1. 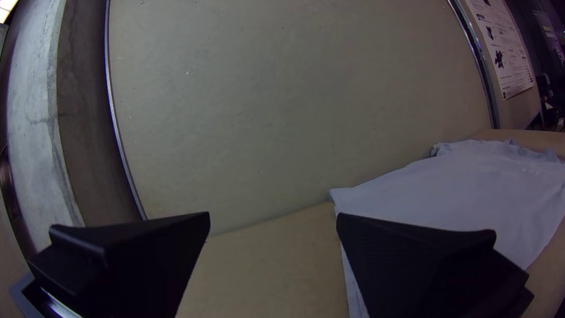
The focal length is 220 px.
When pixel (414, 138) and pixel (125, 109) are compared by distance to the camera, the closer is pixel (125, 109).
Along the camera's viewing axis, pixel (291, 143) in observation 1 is 58 cm out.
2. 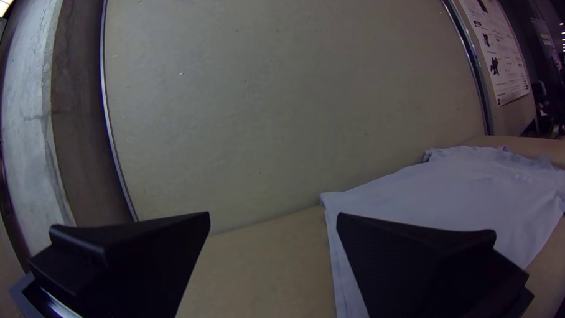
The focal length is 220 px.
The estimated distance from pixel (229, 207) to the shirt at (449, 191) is 55 cm.
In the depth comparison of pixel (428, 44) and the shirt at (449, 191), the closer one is the shirt at (449, 191).
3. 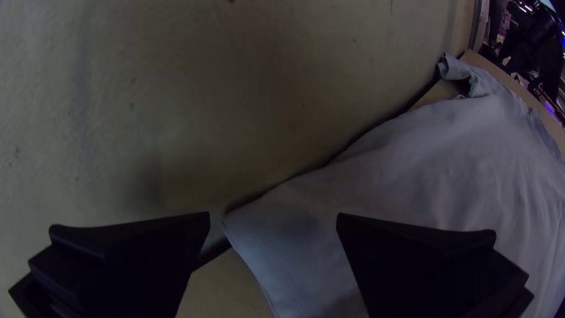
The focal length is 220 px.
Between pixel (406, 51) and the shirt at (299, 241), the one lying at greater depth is pixel (406, 51).
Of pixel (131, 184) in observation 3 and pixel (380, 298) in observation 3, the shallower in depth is pixel (380, 298) in observation 3.
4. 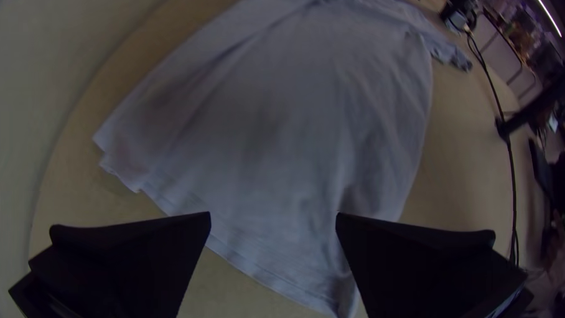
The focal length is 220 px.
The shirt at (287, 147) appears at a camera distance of 21 cm.
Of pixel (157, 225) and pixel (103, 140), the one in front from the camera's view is pixel (157, 225).
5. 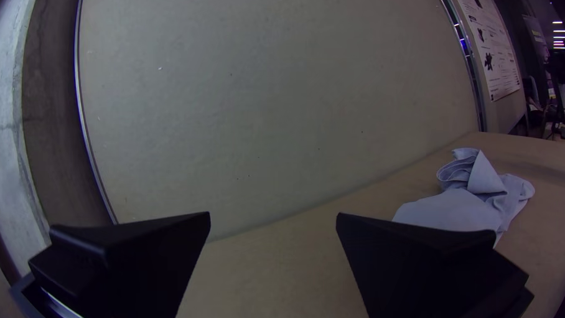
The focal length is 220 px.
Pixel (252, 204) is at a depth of 53 cm.
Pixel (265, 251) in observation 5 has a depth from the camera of 41 cm.
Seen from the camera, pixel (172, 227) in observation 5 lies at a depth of 7 cm.
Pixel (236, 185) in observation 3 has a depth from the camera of 14 cm.
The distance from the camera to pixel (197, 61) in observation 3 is 8 cm.
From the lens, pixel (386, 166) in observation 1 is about 61 cm away.
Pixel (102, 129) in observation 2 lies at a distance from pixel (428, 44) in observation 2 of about 118 cm.
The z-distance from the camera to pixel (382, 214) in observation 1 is 36 cm.
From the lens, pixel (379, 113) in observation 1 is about 59 cm away.
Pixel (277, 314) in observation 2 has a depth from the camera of 21 cm.
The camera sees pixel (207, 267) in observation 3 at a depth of 13 cm.
